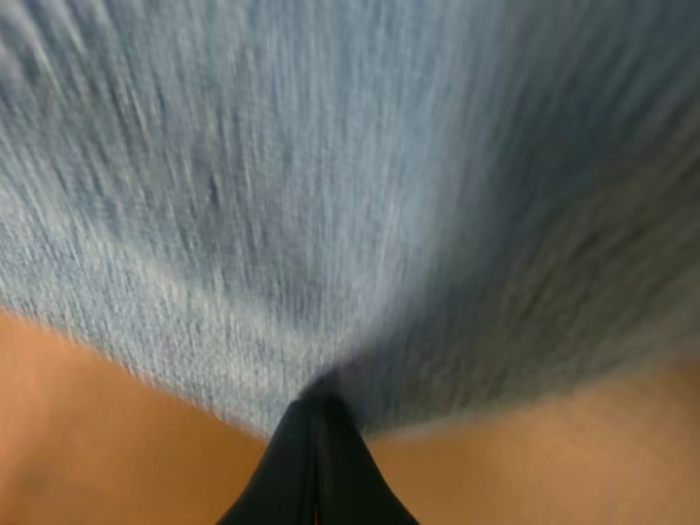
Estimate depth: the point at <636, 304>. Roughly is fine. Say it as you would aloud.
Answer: nine centimetres
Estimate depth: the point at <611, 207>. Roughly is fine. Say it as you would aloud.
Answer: eight centimetres
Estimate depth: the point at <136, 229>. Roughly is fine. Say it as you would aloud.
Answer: nine centimetres
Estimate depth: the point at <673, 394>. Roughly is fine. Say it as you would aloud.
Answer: eleven centimetres
